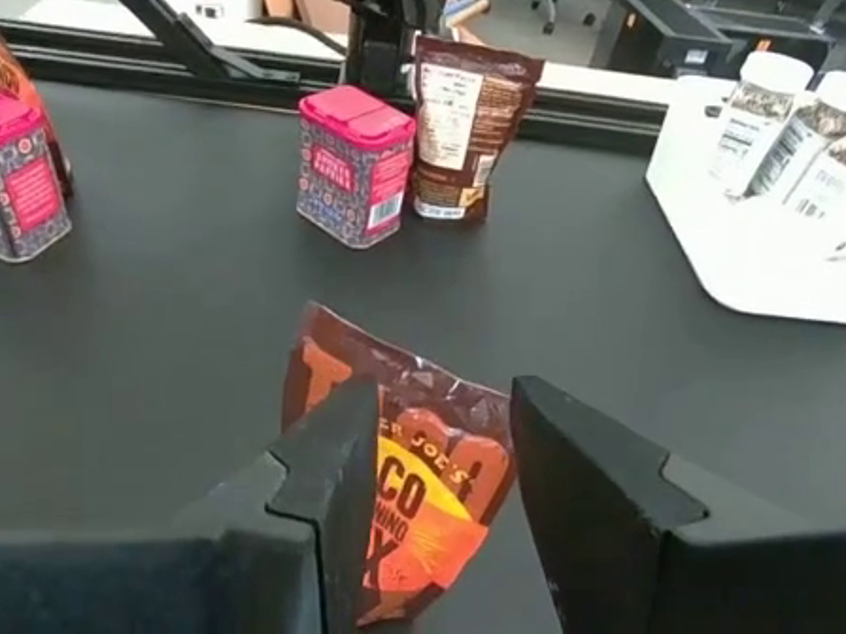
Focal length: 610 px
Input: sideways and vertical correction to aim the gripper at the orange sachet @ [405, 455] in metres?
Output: 0.006 m left, then 0.057 m down
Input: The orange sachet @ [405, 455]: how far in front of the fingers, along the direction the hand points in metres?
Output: roughly 0.064 m
